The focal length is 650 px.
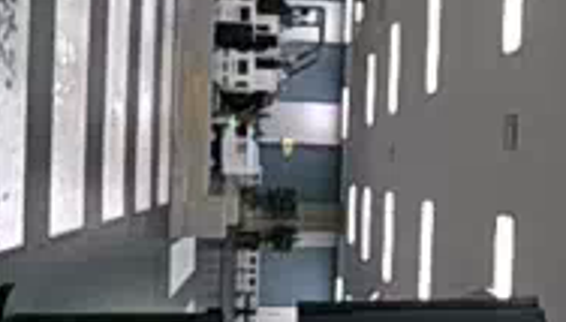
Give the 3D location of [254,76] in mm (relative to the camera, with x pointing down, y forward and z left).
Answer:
(-1188, 9417, 371)

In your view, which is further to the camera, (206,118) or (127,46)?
(206,118)

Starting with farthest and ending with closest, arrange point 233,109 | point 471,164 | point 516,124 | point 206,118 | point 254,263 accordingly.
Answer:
point 254,263 → point 233,109 → point 206,118 → point 471,164 → point 516,124

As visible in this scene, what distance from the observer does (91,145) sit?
3890mm

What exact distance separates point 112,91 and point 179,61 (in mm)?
2600

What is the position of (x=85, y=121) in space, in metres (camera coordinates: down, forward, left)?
(-0.211, 3.755, 1.066)

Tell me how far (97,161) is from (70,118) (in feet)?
1.822

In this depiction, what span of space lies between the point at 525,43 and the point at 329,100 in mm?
7860

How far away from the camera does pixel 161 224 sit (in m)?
6.026

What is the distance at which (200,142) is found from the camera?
709.3cm

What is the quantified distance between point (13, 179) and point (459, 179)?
373.2cm

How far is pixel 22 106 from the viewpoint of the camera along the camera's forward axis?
2.874 meters

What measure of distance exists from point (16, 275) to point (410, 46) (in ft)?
18.920

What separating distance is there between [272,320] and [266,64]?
16.309 ft

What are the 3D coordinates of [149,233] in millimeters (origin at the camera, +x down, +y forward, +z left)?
(601, 5524, 1079)

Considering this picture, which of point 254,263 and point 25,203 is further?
point 254,263

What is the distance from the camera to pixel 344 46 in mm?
12010

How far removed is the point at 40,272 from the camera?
3.090 m

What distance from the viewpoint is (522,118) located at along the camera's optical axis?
4085 millimetres

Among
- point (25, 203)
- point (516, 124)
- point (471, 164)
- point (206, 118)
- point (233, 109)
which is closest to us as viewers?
point (25, 203)

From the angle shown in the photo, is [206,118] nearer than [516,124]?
No

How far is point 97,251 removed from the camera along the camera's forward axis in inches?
159.41

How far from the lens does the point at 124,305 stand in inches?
184.80
